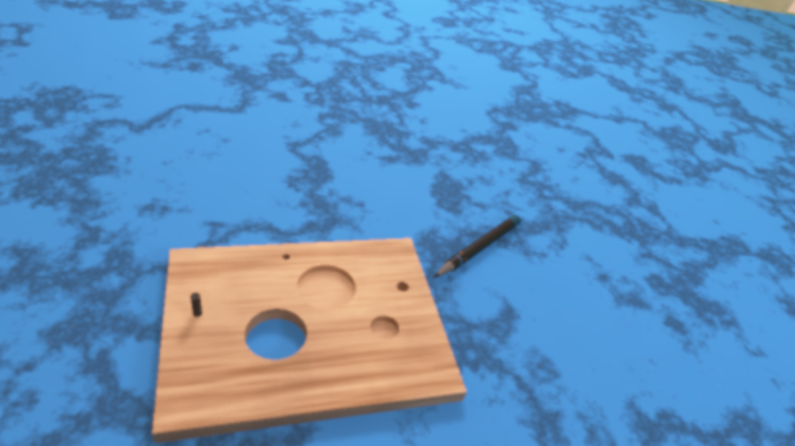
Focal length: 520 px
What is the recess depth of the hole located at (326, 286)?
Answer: 0.5 centimeters
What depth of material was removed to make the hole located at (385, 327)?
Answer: 0.5 centimeters
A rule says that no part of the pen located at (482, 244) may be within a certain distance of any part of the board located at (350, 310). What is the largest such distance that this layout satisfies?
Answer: 0.8 centimeters
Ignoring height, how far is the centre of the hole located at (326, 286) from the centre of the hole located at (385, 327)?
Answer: 4.6 centimeters
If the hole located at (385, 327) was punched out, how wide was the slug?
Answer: 1.7 centimeters
